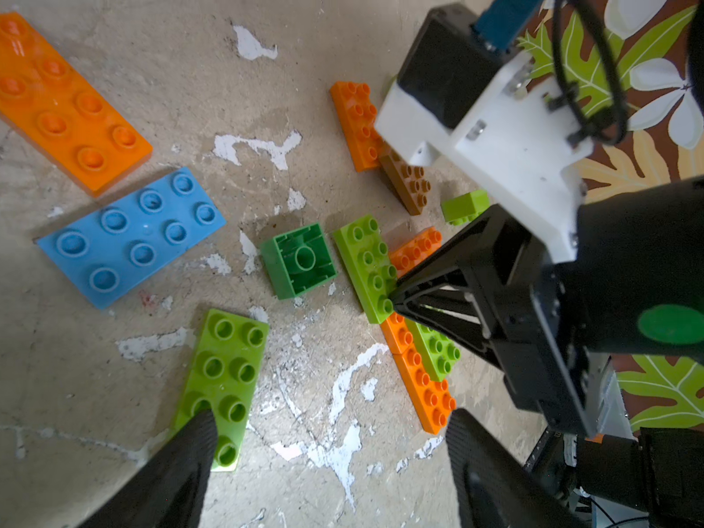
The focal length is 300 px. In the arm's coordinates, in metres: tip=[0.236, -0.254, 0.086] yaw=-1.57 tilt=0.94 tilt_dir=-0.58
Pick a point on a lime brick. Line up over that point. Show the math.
Lime brick: pixel (226, 364)
Where the gripper would land: (257, 400)
Offset right in the image ≈ -0.016 m
Offset up in the image ≈ 0.016 m
Image right, in the arm's axes = (cos(yaw), sin(yaw)) = (cos(-1.57), sin(-1.57)) = (0.001, -1.000)
Image up, in the arm's axes = (-sin(yaw), cos(yaw)) = (1.000, 0.001)
Move = offset right × image right + offset up × image up = -0.016 × (0.001, -1.000) + 0.016 × (1.000, 0.001) = (0.016, 0.016) m
Target = tip + move = (0.236, -0.254) + (0.016, 0.016) = (0.252, -0.238) m
Length of the move = √(0.016² + 0.016²) = 0.023 m
Lined up before the move (within 0.02 m)? 0.023 ≥ 0.02, so no
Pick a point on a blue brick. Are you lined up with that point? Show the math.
Blue brick: pixel (111, 248)
Where the gripper would land: (257, 400)
Offset right in the image ≈ -0.067 m
Offset up in the image ≈ 0.060 m
Image right, in the arm's axes = (cos(yaw), sin(yaw)) = (cos(-1.57), sin(-1.57)) = (0.001, -1.000)
Image up, in the arm's axes = (-sin(yaw), cos(yaw)) = (1.000, 0.001)
Move = offset right × image right + offset up × image up = -0.067 × (0.001, -1.000) + 0.060 × (1.000, 0.001) = (0.060, 0.067) m
Target = tip + move = (0.236, -0.254) + (0.060, 0.067) = (0.296, -0.187) m
Length of the move = √(0.060² + 0.067²) = 0.090 m
Lined up (within 0.02 m)? 0.090 ≥ 0.02, so no
